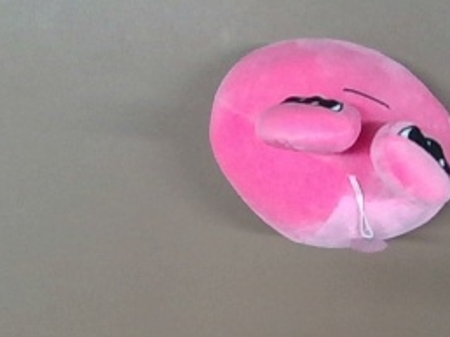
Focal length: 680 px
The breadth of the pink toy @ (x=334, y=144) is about 172 millimeters.
